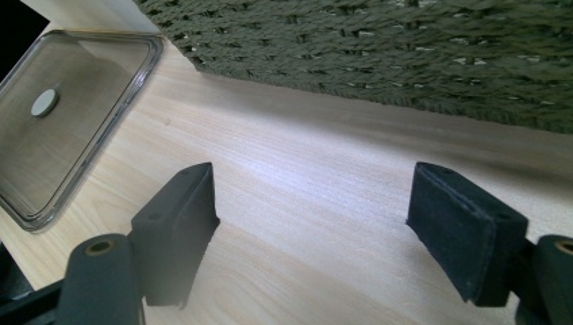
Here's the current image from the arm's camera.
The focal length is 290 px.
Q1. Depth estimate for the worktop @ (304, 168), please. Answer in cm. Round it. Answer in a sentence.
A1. The worktop @ (304, 168) is at a depth of 16 centimetres.

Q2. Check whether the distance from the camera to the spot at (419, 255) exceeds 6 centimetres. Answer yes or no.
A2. Yes.

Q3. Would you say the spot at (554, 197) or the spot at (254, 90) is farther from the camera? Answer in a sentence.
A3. Checking the spot at (554, 197) against the spot at (254, 90), the farther from the camera turns out to be the spot at (254, 90).

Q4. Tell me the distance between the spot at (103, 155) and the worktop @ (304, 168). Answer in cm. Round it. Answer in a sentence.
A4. Taking depth into account, the spot at (103, 155) and the worktop @ (304, 168) are 19 centimetres apart.

